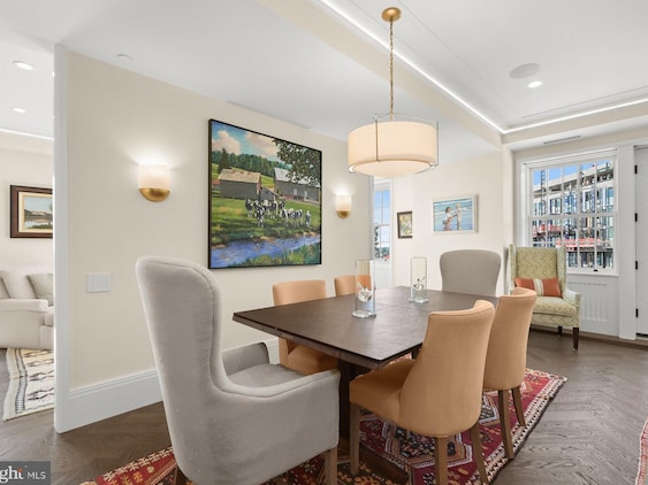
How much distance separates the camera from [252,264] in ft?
10.4

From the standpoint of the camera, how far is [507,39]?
8.12 feet

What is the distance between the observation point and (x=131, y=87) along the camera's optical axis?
248cm

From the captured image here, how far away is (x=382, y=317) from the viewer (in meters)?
1.89

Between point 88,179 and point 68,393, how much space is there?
4.54 feet

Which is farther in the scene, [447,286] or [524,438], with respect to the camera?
[447,286]

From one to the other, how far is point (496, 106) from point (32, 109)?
501 centimetres

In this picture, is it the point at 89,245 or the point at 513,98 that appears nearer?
the point at 89,245

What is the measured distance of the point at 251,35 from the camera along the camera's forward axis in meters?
2.05

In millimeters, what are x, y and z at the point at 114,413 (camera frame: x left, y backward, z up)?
(1441, -2391, -1182)

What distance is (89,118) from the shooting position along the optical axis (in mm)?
2307

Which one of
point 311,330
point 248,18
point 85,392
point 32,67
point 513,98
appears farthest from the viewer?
point 513,98

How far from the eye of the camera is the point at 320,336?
1506 millimetres

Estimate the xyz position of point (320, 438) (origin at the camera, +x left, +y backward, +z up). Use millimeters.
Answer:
(11, -1366, -799)

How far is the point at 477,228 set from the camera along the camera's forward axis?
453cm

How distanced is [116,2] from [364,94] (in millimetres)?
1733

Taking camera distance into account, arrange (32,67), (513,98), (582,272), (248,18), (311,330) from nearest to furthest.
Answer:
(311,330) < (248,18) < (32,67) < (513,98) < (582,272)

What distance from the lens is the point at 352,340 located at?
4.72ft

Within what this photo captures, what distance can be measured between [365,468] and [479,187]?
3910mm

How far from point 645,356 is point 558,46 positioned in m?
3.16

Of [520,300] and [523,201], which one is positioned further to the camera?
[523,201]

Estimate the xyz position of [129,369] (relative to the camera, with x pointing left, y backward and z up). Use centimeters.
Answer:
(141, -251, -93)

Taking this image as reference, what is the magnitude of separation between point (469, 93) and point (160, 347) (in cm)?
353
